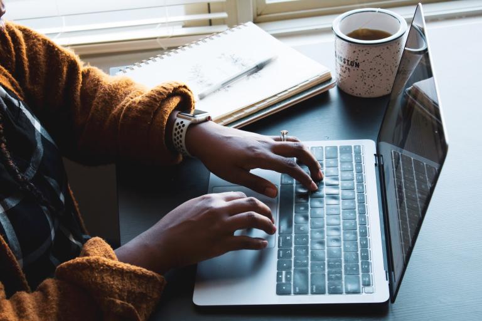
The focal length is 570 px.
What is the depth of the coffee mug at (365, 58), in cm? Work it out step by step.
Edge pixels: (370, 8), (370, 97)
Physical size across the view ≈ 14.2 cm
Size in the image = 97 − 8 = 89 px
Depth = focal length × physical size ÷ size in the image = 570 × 14.2 ÷ 89 = 90.9 cm
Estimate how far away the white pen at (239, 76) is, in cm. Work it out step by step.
Edge pixels: (197, 97), (277, 57)
Physical size across the view ≈ 15.1 cm
Size in the image = √((277 − 197)² + (97 − 57)²) = 89 px
Depth = focal length × physical size ÷ size in the image = 570 × 15.1 ÷ 89 = 96.7 cm
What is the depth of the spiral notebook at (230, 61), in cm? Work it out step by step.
Edge pixels: (117, 73), (332, 82)
Physical size across the view ≈ 37.0 cm
Size in the image = √((332 − 117)² + (82 − 73)²) = 215 px
Depth = focal length × physical size ÷ size in the image = 570 × 37.0 ÷ 215 = 98.1 cm
